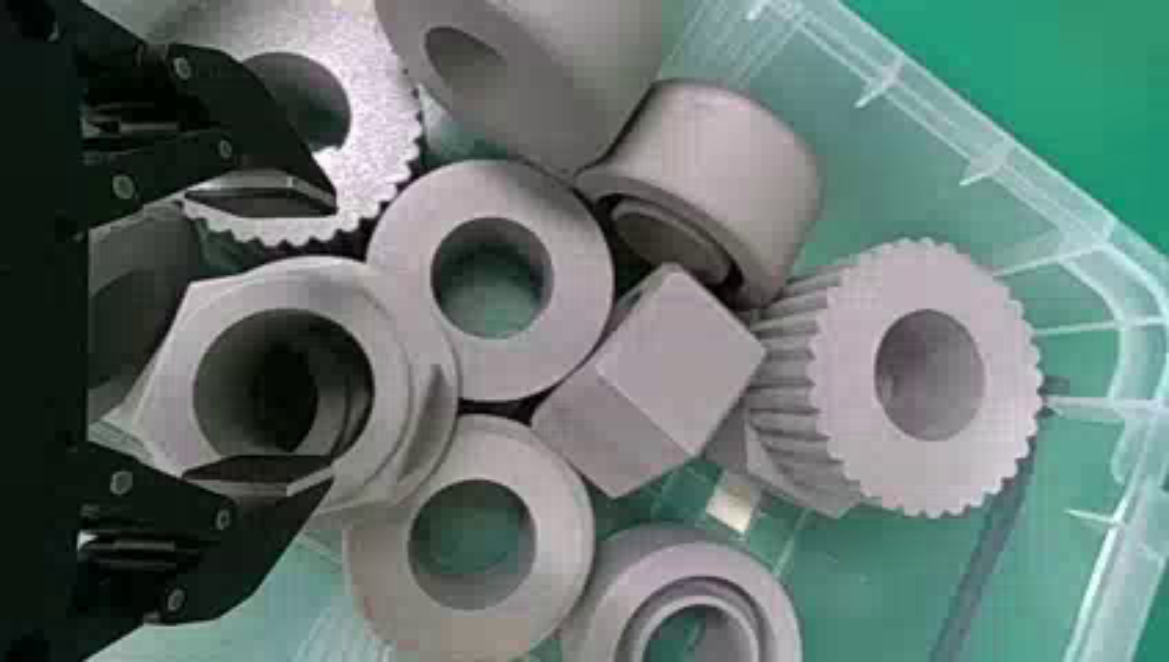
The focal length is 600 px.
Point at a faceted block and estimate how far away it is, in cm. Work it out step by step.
Position in the image: (690, 354)
Edges: (585, 473), (720, 306)
Span in pixels = √((720 - 585)² + (473 - 306)²) = 215 px
True span ≈ 8.5 cm
Depth = focal length · true span / span in pixels = 600 · 8.5 / 215 = 23.7 cm
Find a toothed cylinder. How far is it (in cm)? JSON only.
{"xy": [1004, 373], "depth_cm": 23.1}
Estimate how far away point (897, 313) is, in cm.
22.2
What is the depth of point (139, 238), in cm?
20.3
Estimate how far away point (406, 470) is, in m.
0.211
